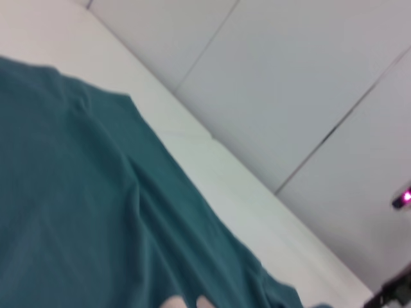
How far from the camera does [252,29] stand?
956mm

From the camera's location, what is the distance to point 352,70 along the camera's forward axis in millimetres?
856

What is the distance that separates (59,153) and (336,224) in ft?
2.117

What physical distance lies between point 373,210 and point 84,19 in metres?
0.856

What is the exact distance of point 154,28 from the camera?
1.085 metres

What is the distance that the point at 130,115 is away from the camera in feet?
2.292

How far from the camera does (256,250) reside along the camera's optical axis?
24.00 inches

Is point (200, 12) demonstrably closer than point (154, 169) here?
No

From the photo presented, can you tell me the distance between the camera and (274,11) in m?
0.928

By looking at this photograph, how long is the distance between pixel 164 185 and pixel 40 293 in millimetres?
268

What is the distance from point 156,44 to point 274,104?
1.255 feet

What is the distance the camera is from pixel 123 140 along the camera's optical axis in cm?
59.4

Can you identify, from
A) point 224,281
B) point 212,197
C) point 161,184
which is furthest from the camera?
point 212,197

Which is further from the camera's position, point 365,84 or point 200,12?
point 200,12

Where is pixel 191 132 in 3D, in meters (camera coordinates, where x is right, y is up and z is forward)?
(-0.023, 0.055, 0.885)

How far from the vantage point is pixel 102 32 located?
108.0cm

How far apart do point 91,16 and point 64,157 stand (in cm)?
79.9

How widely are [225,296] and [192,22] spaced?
0.789 m

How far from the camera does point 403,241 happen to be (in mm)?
817

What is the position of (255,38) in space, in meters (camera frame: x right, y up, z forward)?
(0.131, 0.289, 0.954)

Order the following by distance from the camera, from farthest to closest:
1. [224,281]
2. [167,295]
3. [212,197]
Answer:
[212,197] > [224,281] > [167,295]

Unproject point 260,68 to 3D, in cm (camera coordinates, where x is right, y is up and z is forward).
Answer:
(14.5, 21.5, 95.1)

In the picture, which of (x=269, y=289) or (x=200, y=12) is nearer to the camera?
(x=269, y=289)
